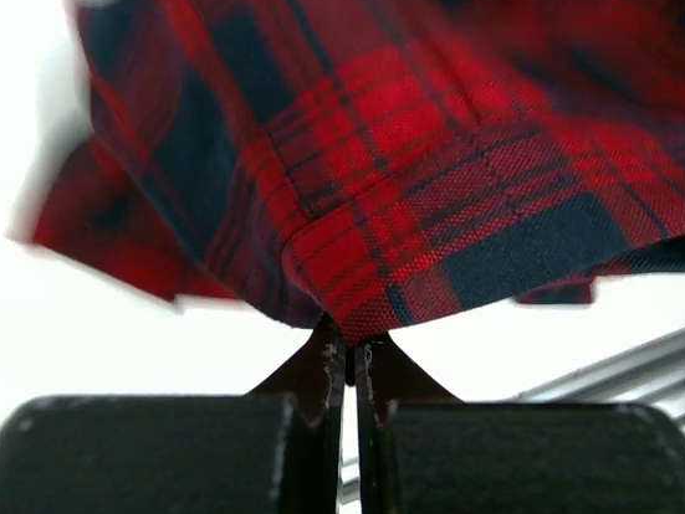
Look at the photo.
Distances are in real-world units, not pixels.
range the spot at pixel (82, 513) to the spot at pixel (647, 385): 45 cm
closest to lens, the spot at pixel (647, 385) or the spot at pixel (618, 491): the spot at pixel (618, 491)
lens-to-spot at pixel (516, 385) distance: 36 cm
